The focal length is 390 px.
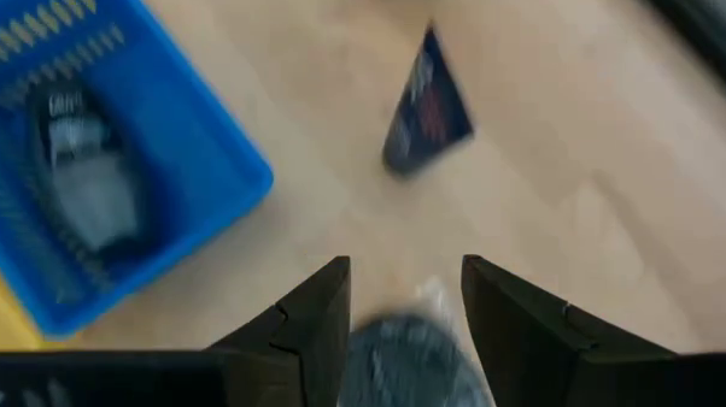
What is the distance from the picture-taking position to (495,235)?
0.23m

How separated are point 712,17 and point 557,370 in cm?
31.9

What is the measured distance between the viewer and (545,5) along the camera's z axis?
0.26 meters

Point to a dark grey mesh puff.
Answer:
[402, 366]

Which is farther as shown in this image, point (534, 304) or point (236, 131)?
point (236, 131)

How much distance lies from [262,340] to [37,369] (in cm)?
3.0

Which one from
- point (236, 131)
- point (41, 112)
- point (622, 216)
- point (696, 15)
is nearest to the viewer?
point (236, 131)

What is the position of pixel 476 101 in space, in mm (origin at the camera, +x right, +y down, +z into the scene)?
(73, -65, 247)

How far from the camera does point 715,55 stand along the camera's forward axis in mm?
260

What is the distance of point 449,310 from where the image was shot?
22.3 centimetres

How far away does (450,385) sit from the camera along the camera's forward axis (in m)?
0.21

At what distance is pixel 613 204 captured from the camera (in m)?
0.24

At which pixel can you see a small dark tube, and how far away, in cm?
(428, 107), 16.2 cm

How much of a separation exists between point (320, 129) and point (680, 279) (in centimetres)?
23.8

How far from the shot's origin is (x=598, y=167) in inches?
9.55

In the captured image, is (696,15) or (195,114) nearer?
(195,114)

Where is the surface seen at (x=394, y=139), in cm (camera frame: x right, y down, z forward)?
(1.7, -3.4, 20.7)

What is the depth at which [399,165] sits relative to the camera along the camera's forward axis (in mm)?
224

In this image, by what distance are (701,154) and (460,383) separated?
214 millimetres
